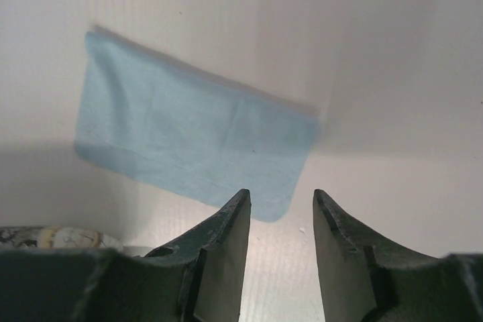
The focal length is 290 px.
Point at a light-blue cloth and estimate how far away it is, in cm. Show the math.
Pixel: (174, 130)
Endpoints: (82, 93), (297, 176)
Size in pixels = √((297 − 82)² + (176 − 93)²) = 230 px
Actual size ≈ 13.7 cm
Depth = focal length × actual size / size in pixels = 290 × 13.7 / 230 = 17.3 cm
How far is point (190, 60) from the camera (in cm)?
16.2
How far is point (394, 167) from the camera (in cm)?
17.4
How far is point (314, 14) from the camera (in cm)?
15.3
